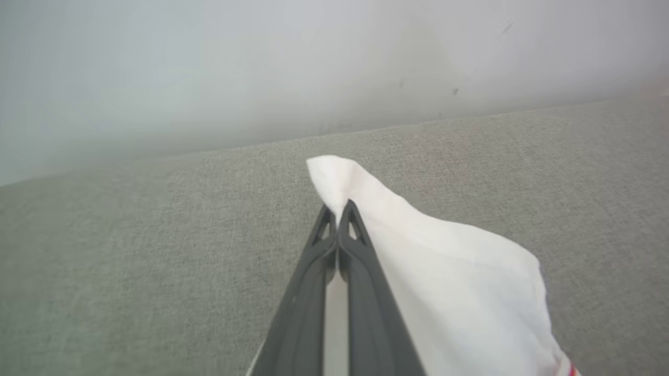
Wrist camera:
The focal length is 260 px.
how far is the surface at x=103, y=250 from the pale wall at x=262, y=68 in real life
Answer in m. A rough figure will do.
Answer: about 0.21 m
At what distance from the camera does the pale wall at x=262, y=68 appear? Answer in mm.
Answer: about 271 mm
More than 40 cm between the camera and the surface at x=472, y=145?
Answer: no
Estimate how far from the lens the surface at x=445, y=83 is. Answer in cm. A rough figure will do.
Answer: about 32 cm
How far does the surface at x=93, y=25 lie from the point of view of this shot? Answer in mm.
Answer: about 214 mm
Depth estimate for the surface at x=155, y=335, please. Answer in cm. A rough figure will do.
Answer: about 12 cm
